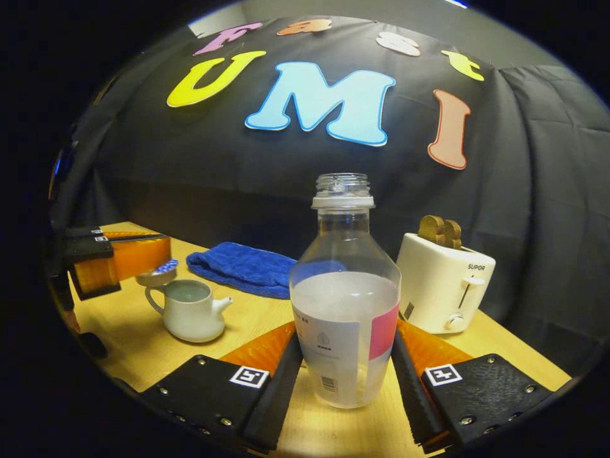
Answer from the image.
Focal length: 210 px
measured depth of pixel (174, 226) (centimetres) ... 51
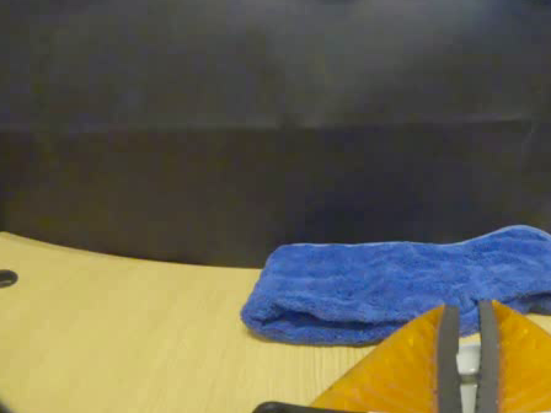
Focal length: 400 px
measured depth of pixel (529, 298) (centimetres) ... 30
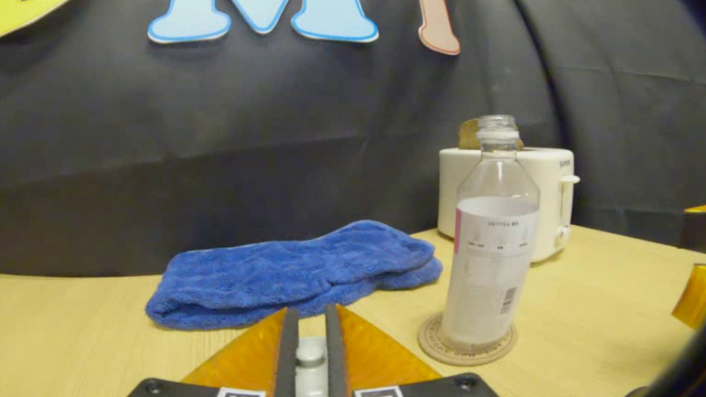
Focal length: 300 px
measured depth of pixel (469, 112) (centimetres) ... 58
